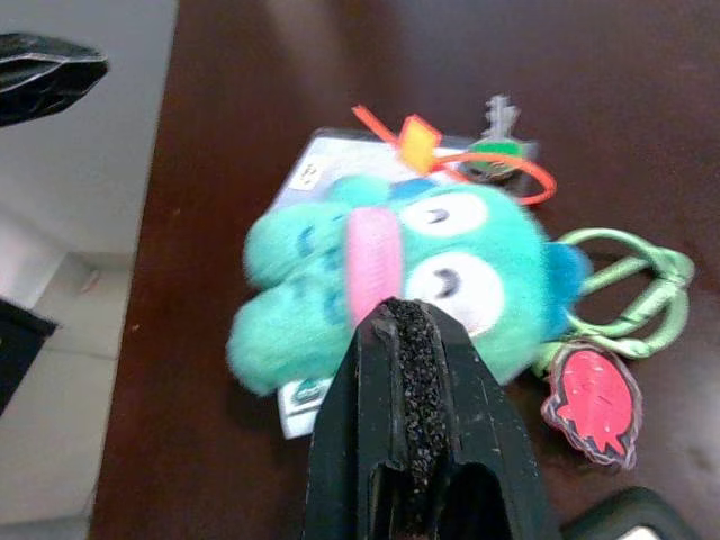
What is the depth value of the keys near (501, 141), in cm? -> 17.9
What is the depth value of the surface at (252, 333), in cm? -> 13.3
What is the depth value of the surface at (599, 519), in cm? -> 11.9
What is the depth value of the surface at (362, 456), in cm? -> 6.5
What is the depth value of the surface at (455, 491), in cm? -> 6.5
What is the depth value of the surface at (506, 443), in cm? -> 6.7
